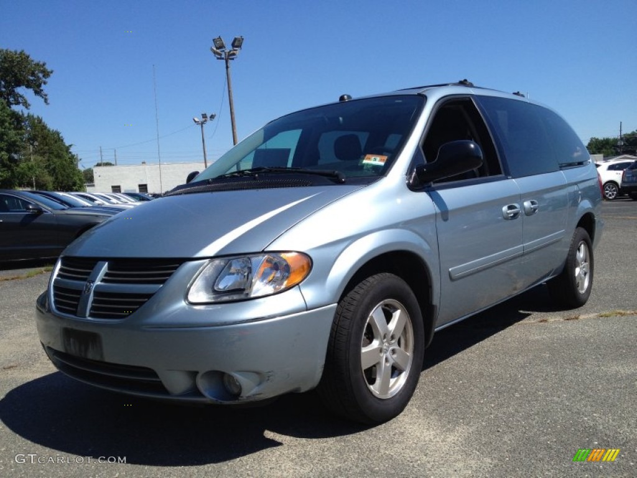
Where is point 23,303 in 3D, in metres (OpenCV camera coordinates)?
(-3.23, 0.71, 6.48)

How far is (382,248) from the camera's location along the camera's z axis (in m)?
2.90

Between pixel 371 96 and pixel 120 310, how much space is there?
236cm

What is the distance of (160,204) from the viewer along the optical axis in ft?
11.2

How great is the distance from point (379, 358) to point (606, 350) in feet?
6.60

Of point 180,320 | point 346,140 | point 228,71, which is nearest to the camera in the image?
point 180,320

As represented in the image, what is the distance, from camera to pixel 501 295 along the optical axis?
403 centimetres

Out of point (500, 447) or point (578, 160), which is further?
point (578, 160)

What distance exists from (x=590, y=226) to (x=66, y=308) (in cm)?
456

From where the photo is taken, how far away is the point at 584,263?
17.4 feet

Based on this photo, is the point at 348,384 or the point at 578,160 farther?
the point at 578,160

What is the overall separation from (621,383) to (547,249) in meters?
1.32

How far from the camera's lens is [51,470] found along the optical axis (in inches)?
102

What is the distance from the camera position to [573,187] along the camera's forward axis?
4949 mm

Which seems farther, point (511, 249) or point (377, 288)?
point (511, 249)

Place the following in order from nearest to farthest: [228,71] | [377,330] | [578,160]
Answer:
1. [377,330]
2. [578,160]
3. [228,71]

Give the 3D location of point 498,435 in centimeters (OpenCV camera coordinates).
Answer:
(85, 92, 278)

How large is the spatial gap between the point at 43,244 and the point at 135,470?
868 centimetres

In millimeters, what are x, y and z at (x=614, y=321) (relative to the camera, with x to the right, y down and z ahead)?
(2380, 663, 4762)

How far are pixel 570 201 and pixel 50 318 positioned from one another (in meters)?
3.98

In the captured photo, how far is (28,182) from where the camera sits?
56.7 meters

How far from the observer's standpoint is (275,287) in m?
2.48

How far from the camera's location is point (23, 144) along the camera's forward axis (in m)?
44.8
